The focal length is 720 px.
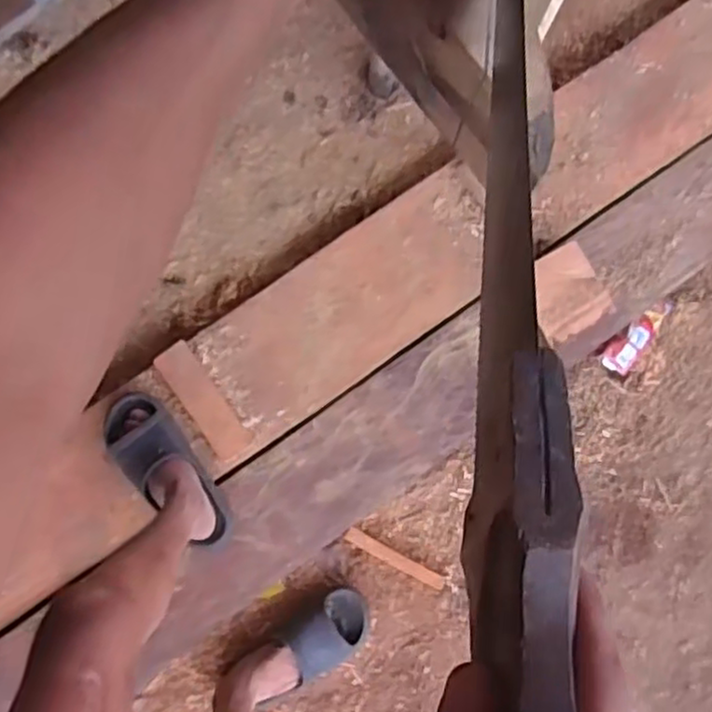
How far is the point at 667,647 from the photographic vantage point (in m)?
1.204

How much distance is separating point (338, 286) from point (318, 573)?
48.9 centimetres

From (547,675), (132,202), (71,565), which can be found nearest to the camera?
(547,675)

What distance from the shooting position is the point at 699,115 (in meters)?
1.284

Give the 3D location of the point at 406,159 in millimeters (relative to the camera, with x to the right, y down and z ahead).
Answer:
(90, -345, 1295)

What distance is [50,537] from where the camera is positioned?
3.766 ft

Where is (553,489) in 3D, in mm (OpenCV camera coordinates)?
(64, 43, 227)

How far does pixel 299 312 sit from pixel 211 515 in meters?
0.365

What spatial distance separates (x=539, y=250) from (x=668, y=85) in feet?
1.240

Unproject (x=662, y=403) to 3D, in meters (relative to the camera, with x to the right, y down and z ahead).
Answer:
(0.566, 0.088, 1.297)

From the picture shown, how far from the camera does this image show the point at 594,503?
1.286m

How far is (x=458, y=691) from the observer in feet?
0.739

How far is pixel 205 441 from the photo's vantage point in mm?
1204

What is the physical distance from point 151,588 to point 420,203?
2.464 feet

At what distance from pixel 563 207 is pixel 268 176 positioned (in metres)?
0.521

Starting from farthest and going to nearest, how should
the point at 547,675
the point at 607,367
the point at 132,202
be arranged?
the point at 607,367
the point at 132,202
the point at 547,675

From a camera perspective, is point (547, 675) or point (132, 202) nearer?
point (547, 675)

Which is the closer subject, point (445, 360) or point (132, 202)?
point (132, 202)

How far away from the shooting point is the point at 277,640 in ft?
3.940

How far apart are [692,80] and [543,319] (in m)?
0.522

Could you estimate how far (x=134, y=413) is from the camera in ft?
3.825

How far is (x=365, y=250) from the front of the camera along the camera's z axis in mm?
1227

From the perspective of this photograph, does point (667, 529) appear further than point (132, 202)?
Yes
